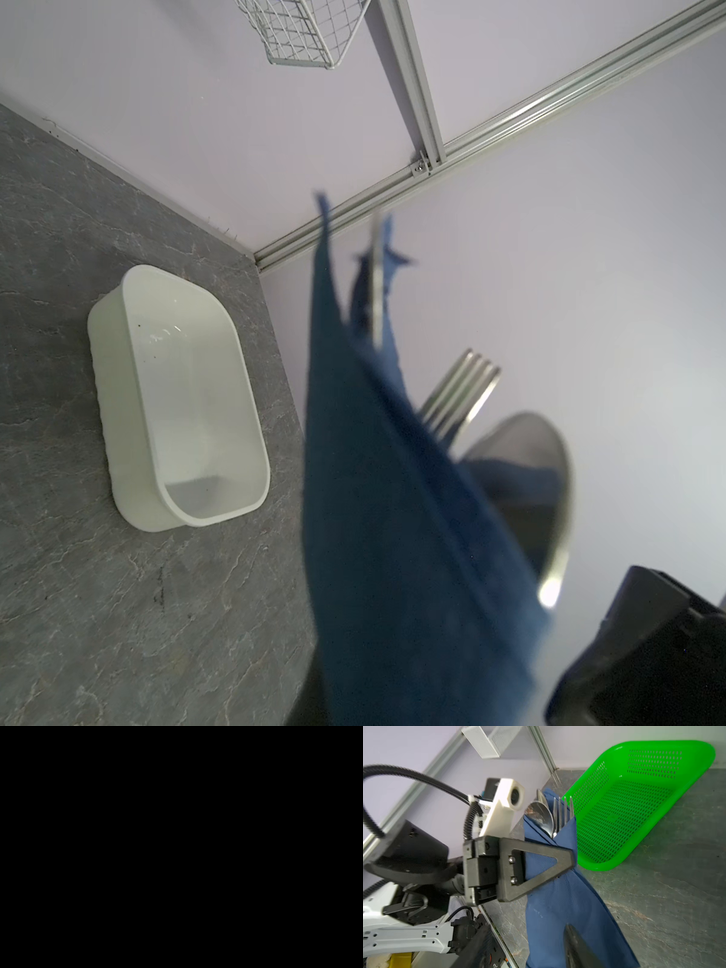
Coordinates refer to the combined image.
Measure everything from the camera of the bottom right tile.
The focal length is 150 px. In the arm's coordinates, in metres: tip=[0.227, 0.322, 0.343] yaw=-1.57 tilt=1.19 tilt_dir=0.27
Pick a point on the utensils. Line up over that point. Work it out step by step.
Utensils: pixel (550, 815)
Where the gripper would land: (606, 955)
Offset right in the image ≈ 0.025 m, ignoring height (the point only appears left of the landing spot because of the viewpoint)
Offset up in the image ≈ 0.099 m
Image right, in the arm's axes = (cos(yaw), sin(yaw)) = (cos(-1.57), sin(-1.57)) = (0.001, -1.000)
Image up, in the arm's axes = (-sin(yaw), cos(yaw)) = (1.000, 0.001)
Move = offset right * image right + offset up * image up = 0.025 * (0.001, -1.000) + 0.099 * (1.000, 0.001) = (0.099, -0.025) m
Target = tip + move = (0.227, 0.322) + (0.099, -0.025) = (0.326, 0.297) m
Length of the move = sqrt(0.099^2 + (-0.025)^2) = 0.102 m
Already lined up (within 0.02 m)? 0.102 >= 0.02, so no
